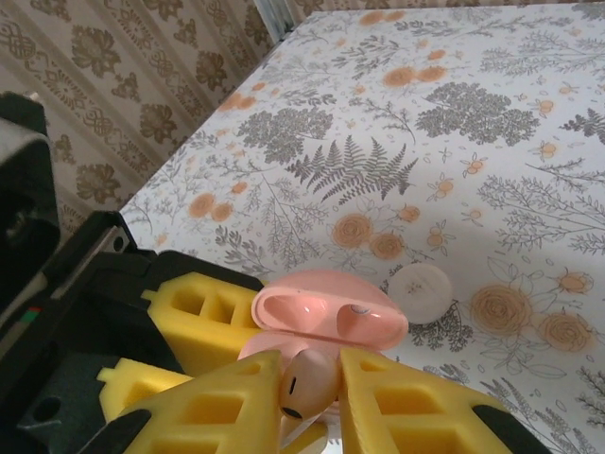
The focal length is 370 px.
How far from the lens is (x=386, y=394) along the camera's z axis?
0.071m

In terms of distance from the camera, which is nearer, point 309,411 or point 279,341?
point 309,411

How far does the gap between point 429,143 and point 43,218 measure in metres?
0.371

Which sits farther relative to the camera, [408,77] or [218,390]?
[408,77]

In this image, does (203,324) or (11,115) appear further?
(203,324)

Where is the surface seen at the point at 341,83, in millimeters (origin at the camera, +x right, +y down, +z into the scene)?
(51, -201, 517)

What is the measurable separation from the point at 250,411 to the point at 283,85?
0.574 metres

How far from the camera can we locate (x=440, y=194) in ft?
1.152

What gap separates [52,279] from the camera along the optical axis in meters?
0.120

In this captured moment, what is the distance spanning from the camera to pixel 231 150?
1.731 feet

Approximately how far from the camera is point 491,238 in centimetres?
30.7

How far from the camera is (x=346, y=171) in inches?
16.36

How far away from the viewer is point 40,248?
98 mm

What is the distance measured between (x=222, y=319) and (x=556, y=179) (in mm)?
318

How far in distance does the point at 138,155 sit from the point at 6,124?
1.954 ft

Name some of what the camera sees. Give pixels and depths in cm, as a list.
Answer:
- pinkish earbud (307,383): 8.2 cm
- flowered tablecloth (492,142): 36.3 cm
- pale round disc (421,291): 28.2 cm

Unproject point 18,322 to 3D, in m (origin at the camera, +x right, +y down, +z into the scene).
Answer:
(-0.082, 0.027, 0.104)

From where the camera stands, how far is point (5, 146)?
7.0cm
